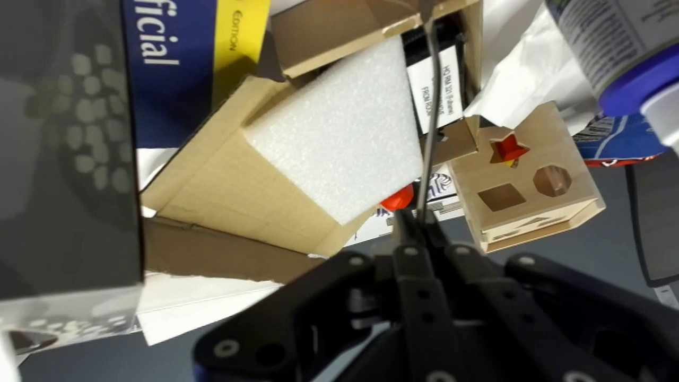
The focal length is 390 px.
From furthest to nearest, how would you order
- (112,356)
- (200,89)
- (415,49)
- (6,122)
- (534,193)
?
1. (112,356)
2. (534,193)
3. (415,49)
4. (200,89)
5. (6,122)

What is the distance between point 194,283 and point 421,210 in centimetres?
43.9

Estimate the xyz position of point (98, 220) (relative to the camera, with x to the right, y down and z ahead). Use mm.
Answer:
(-64, 7, 102)

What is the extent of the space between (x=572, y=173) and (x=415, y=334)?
42.8cm

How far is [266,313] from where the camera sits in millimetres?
96

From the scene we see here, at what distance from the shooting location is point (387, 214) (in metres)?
0.62

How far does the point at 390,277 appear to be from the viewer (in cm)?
12.1

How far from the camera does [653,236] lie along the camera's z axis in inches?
40.19

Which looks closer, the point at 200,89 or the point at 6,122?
the point at 6,122

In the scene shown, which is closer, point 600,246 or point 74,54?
point 74,54

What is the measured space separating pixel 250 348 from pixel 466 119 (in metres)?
0.38

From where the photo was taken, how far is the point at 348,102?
10.04 inches

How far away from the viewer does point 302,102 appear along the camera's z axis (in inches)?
9.29

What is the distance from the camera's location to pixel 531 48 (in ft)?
0.95

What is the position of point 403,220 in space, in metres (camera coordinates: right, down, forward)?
(0.024, 0.011, 0.155)

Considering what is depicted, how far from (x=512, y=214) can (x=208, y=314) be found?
45.8 centimetres

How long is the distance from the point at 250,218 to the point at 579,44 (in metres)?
0.25

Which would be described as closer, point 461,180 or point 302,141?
point 302,141

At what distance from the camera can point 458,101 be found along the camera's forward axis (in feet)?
1.06

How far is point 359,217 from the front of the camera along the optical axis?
44.8 cm

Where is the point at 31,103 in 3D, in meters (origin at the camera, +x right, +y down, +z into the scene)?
(-0.083, -0.024, 0.104)

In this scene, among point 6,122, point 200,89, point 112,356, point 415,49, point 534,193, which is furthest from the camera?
point 112,356

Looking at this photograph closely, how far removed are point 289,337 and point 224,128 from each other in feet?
0.53
